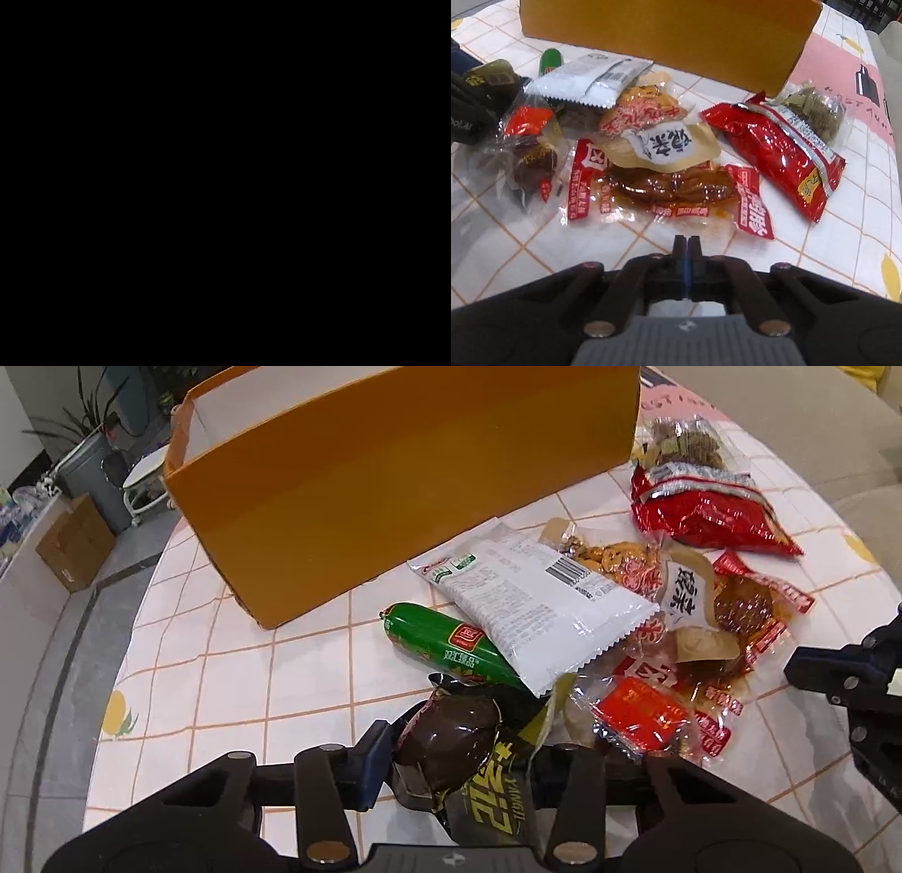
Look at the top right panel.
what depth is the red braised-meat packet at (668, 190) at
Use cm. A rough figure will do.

18 centimetres

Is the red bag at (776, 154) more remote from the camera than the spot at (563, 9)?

no

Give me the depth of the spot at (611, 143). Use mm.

181 millimetres

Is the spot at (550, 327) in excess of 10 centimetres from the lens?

no

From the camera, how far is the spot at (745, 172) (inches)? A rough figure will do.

8 inches

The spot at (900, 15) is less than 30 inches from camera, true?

no

